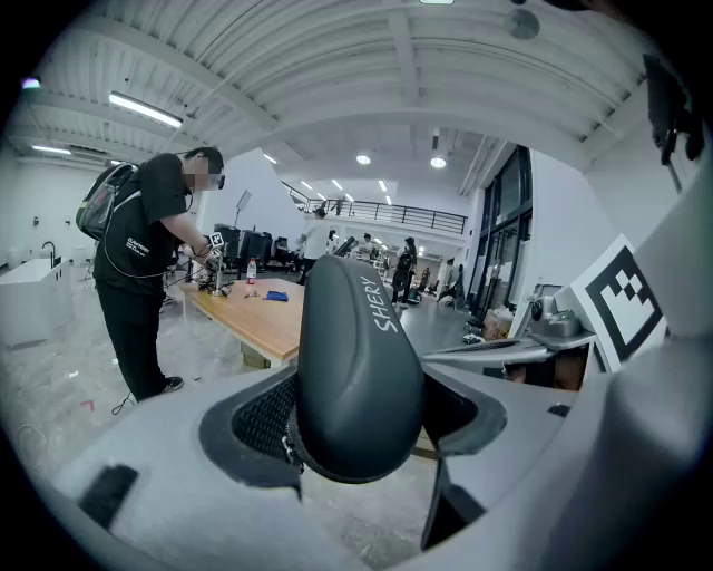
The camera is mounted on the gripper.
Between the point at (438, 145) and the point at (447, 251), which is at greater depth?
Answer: The point at (447, 251).
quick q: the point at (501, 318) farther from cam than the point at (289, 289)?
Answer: Yep.
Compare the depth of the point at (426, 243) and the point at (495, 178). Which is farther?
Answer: The point at (426, 243).
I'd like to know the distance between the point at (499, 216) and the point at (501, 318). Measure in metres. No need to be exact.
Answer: Approx. 3.0 m.
